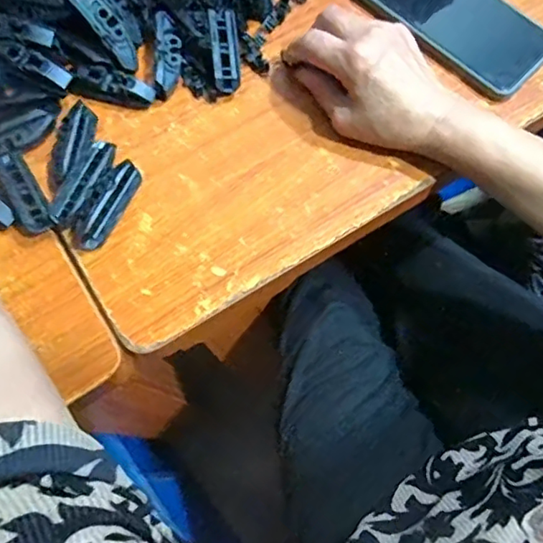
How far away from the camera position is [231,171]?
44.3 cm

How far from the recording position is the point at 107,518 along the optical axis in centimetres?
26.3

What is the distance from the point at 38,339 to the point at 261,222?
17.7cm

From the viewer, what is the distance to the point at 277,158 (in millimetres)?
443

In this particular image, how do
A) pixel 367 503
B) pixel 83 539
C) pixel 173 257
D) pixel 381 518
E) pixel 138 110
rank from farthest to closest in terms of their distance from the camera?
1. pixel 367 503
2. pixel 138 110
3. pixel 173 257
4. pixel 381 518
5. pixel 83 539

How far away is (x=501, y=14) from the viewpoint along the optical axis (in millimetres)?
457

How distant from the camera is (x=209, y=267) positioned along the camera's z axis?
41.3 cm

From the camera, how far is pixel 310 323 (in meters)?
0.571

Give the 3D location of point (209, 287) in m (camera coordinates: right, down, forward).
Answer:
(-0.043, 0.012, 0.408)

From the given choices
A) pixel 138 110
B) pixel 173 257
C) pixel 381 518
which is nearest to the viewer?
pixel 381 518

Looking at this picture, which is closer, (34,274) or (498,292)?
(34,274)

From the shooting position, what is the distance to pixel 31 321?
1.356ft

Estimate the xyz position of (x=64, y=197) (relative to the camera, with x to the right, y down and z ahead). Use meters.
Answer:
(-0.147, -0.053, 0.423)

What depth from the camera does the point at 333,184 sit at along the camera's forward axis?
433 mm

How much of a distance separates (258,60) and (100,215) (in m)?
0.180

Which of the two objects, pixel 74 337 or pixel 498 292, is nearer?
pixel 74 337

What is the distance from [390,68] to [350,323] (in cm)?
25.9

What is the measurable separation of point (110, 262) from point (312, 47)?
0.702 ft

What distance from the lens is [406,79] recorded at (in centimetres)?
40.1

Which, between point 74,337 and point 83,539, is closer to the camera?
point 83,539

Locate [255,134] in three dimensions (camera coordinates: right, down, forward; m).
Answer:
(-0.011, -0.108, 0.450)

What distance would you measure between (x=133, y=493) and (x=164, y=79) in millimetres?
313

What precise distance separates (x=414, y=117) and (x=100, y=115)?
247 mm
